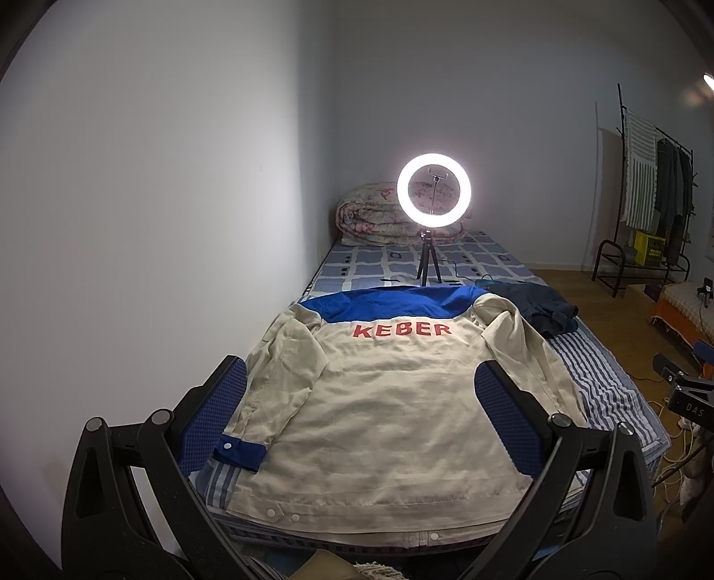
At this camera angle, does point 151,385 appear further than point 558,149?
No

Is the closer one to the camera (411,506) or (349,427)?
(411,506)

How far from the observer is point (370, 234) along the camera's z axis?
145.1 cm

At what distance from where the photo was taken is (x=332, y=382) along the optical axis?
1.806 ft

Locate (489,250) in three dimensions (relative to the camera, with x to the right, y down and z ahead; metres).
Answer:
(0.726, -0.182, 1.421)

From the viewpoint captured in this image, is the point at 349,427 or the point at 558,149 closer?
the point at 349,427

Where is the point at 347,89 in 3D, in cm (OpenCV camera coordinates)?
(-8.8, -135.5, 158.3)

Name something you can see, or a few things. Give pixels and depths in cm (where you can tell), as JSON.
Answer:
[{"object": "lit ring light", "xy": [434, 191]}, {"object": "bed", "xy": [598, 379]}, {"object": "rolled quilt", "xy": [371, 217], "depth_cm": 141.7}, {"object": "beige jacket", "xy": [379, 415], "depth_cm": 46.9}]

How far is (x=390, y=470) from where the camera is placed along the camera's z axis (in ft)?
1.18

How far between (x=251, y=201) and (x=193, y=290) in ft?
0.91

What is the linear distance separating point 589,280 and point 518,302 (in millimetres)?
1902

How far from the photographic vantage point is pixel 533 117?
157.2 cm

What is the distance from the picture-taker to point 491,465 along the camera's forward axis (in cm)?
34.2

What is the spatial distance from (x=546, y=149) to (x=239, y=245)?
232.9 cm

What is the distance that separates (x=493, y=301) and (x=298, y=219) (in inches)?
27.36

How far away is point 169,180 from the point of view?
1.034ft

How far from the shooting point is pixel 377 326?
0.73 m

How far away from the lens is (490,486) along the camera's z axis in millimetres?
305
